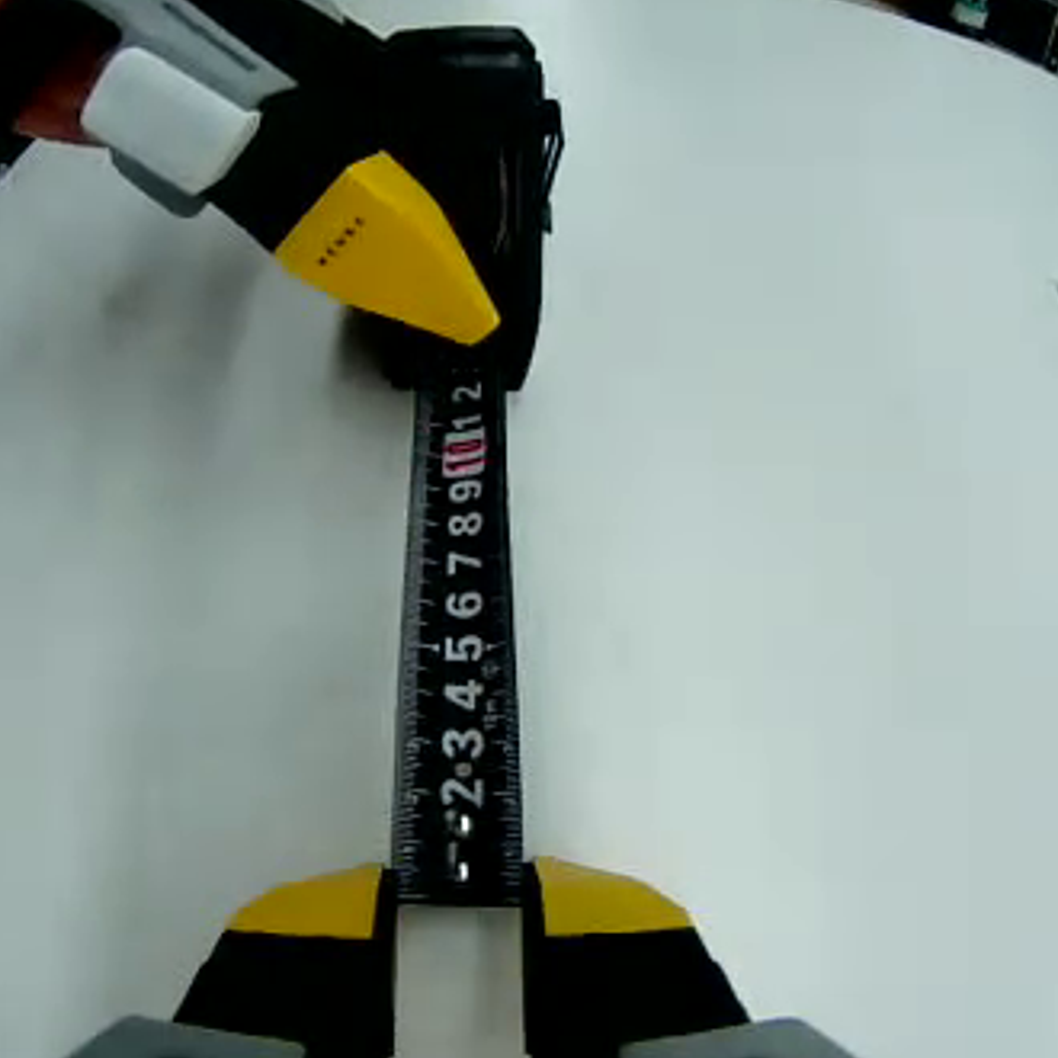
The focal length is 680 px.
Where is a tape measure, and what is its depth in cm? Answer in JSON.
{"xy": [460, 841], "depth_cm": 11.2}
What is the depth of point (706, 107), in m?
0.269
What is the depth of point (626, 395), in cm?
18.1
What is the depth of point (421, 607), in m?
0.137
